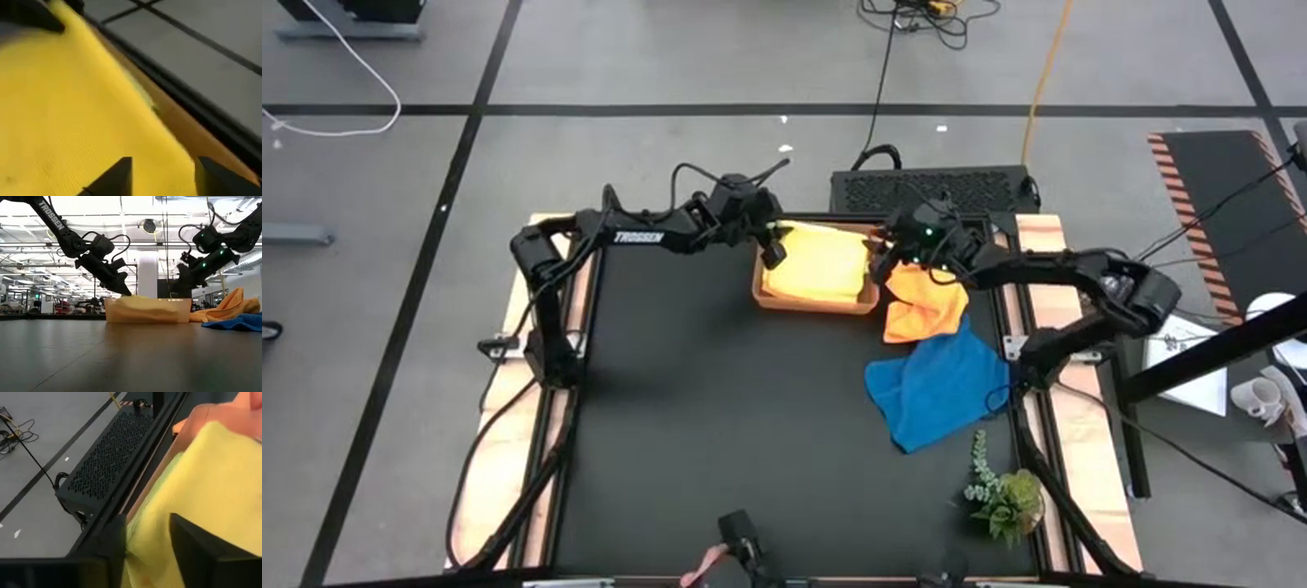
Operator: Quick check: fingertips to the towel at (40, 137), along the approach axis, how far?
(A) 26.8 cm
(B) 8.5 cm
(C) 15.1 cm
(D) 47.6 cm
Robot: B
Operator: I'm aiming for the towel at (40, 137): left or right from here?
(A) left
(B) right
Robot: A
